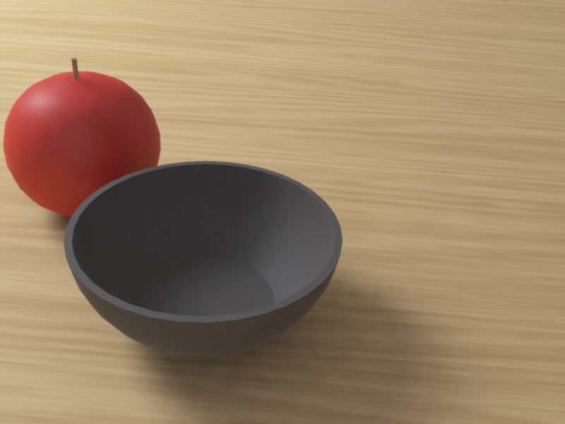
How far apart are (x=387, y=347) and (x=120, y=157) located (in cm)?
14.7

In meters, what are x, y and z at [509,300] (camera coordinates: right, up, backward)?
(0.104, -0.041, -0.297)

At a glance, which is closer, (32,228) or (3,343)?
(3,343)

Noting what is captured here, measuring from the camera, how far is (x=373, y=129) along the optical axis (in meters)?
0.44

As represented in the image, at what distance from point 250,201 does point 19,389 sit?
4.98 inches

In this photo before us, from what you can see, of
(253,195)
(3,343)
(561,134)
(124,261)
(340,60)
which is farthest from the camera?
(340,60)

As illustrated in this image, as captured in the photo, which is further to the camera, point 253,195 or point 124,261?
point 253,195

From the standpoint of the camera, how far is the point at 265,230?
0.30m

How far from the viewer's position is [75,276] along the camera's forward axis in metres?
0.23

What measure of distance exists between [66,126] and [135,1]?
0.41 metres

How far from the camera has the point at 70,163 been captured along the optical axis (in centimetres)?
29.1

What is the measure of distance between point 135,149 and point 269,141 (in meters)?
0.13

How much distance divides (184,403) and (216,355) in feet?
0.07

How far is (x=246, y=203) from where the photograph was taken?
0.30m

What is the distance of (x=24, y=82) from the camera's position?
0.47 m

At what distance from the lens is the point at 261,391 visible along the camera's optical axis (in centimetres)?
24.4

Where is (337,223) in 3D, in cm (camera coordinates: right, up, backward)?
(2.3, -0.5, -26.6)

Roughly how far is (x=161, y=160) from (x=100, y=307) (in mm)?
172

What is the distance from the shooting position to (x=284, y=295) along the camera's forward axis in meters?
0.28

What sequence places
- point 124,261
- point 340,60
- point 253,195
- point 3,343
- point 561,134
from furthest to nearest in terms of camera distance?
point 340,60 → point 561,134 → point 253,195 → point 124,261 → point 3,343

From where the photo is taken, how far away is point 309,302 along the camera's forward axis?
0.772 ft

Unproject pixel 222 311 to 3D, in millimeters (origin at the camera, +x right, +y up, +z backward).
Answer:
(-26, -42, -274)

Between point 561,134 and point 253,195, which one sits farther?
point 561,134
